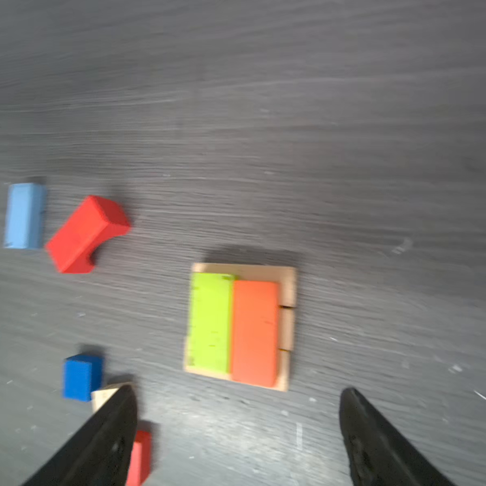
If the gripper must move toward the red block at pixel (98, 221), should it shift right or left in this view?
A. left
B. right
A
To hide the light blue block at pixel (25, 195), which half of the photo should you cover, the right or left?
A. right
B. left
B
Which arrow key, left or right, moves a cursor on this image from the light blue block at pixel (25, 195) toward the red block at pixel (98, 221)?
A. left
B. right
B
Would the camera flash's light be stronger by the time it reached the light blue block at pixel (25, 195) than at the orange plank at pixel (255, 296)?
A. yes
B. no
B
